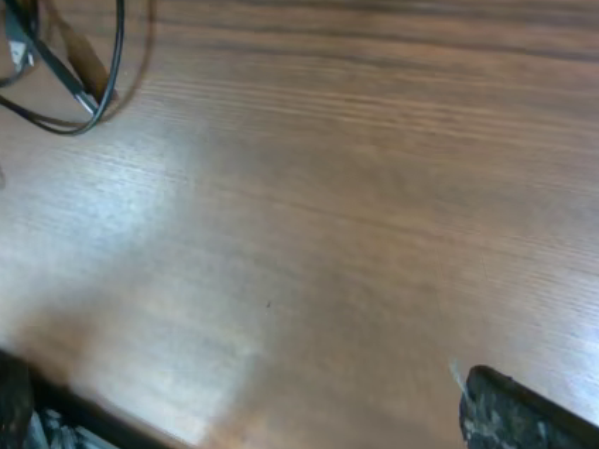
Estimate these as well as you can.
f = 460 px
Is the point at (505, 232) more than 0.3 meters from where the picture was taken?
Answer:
nope
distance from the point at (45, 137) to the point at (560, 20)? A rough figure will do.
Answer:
0.28 meters
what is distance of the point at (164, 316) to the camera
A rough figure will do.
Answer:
0.30 meters
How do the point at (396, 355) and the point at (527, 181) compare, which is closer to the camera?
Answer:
the point at (527, 181)
